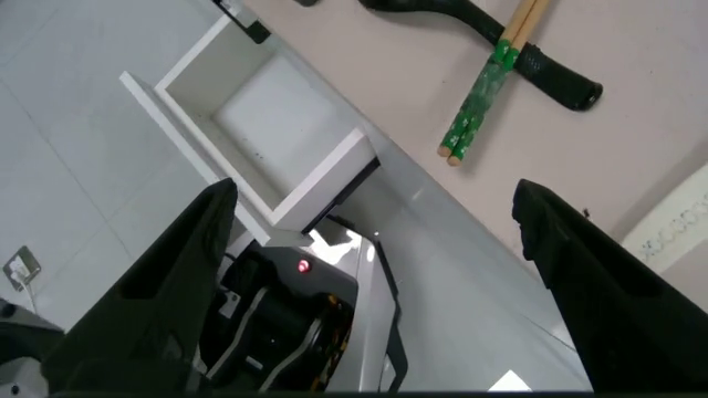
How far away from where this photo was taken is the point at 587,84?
0.664ft

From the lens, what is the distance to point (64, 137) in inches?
50.07

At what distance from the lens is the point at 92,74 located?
1.242m

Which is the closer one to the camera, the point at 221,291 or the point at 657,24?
the point at 657,24

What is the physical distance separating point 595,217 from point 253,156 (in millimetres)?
607

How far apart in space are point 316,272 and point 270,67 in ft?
1.423

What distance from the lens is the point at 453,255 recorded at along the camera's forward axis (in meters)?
0.939

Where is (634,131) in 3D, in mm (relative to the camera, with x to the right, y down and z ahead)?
(164, -42, 206)

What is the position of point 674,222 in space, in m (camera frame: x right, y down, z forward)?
(0.171, 0.010, 0.189)

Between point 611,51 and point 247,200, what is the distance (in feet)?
1.501

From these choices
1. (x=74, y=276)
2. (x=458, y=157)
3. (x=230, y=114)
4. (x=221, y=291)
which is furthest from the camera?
(x=74, y=276)

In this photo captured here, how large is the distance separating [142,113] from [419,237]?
3.234ft

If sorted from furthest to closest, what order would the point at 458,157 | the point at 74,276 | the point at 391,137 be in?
the point at 74,276
the point at 391,137
the point at 458,157

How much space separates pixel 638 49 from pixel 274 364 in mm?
775

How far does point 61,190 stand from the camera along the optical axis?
1.270 m

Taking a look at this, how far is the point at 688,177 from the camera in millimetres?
190

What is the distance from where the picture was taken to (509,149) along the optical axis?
0.217 m

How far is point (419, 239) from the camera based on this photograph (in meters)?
0.964

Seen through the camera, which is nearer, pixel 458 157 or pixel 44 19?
pixel 458 157

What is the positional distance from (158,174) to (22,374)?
3.172 feet

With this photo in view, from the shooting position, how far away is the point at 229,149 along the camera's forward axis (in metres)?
0.644

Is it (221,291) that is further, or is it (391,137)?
(221,291)

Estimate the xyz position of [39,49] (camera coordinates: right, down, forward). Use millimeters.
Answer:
(-1137, -564, 1301)
